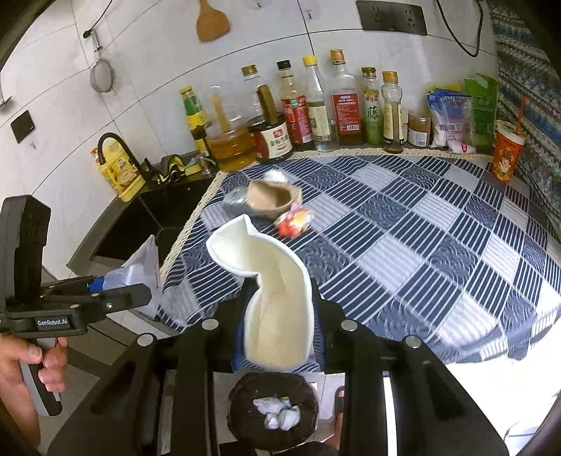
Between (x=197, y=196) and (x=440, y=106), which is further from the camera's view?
(x=197, y=196)

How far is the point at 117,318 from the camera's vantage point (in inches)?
25.94

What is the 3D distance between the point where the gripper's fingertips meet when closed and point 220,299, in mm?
202

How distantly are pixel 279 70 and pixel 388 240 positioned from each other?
44.4 cm

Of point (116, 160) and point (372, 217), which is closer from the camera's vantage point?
point (372, 217)

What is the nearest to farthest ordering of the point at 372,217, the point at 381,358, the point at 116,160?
the point at 381,358 → the point at 372,217 → the point at 116,160

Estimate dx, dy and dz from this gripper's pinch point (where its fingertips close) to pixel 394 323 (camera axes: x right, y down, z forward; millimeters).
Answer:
(138, 71, 84)

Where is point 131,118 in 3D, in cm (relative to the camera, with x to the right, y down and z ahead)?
(-56.2, -43.9, 59.9)

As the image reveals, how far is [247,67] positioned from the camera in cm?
38.2

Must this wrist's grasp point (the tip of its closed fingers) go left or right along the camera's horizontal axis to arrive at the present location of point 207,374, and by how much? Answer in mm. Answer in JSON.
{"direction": "left", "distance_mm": 23}

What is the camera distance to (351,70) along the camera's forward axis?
1.298 feet

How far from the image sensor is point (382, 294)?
0.244 meters

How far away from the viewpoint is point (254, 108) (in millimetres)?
463

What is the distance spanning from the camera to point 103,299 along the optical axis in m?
0.116

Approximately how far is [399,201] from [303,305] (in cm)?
34.0

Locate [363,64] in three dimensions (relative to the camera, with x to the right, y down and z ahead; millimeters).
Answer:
(209, -413, 377)

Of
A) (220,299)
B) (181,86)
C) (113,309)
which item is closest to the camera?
(113,309)

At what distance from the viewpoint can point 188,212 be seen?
2.350ft

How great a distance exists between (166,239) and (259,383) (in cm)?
60.8

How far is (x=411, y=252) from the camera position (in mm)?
269

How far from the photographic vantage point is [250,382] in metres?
0.488

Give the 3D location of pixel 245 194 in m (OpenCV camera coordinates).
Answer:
(-0.057, -0.067, 0.375)

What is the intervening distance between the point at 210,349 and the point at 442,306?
0.274 meters

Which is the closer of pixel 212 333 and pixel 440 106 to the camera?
pixel 212 333

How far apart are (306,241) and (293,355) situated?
0.883ft

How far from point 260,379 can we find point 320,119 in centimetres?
68.5

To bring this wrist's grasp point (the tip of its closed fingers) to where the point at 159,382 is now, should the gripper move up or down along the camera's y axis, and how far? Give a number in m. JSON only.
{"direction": "down", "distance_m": 0.017}
